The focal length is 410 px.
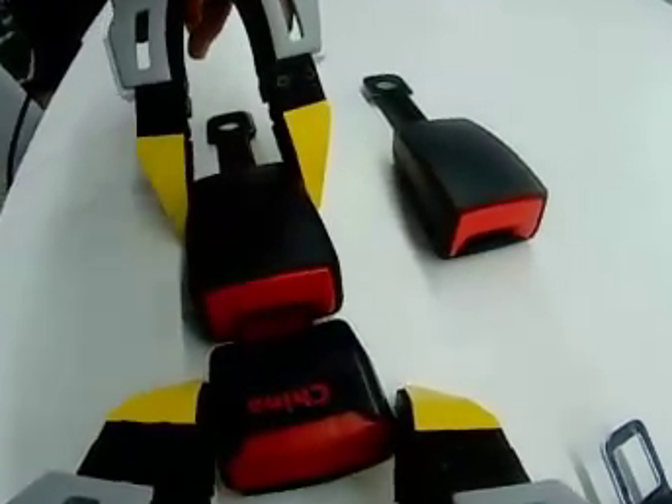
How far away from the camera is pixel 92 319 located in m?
0.154

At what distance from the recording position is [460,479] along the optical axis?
70 millimetres

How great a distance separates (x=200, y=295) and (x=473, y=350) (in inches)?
4.01

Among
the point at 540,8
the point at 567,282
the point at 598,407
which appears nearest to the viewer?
the point at 598,407

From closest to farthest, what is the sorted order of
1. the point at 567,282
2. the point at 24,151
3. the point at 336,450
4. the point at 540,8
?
the point at 336,450 → the point at 567,282 → the point at 24,151 → the point at 540,8

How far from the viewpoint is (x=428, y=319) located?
15.9 cm

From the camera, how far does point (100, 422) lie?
125 millimetres

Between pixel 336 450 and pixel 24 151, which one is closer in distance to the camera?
pixel 336 450

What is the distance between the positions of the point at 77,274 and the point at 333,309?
0.124m

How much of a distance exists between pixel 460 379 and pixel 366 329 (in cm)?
4.1

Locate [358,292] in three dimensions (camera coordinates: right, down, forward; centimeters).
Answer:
(0.9, 1.6, 16.7)

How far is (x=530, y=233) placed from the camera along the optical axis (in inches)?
6.98

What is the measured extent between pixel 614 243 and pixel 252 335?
18.4 centimetres

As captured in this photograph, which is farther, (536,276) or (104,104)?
(104,104)

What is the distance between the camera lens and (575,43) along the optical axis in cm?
36.4

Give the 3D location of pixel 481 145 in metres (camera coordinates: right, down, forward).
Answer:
(0.071, -0.050, 0.186)

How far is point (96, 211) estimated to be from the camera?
19.6 cm

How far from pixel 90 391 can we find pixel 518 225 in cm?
19.0

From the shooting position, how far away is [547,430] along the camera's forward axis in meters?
0.127

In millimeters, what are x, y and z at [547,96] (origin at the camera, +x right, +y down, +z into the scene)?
(171, -117, 280)

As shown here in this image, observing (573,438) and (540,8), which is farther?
(540,8)

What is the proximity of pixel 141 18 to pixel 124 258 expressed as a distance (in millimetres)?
111

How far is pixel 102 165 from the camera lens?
0.733 feet
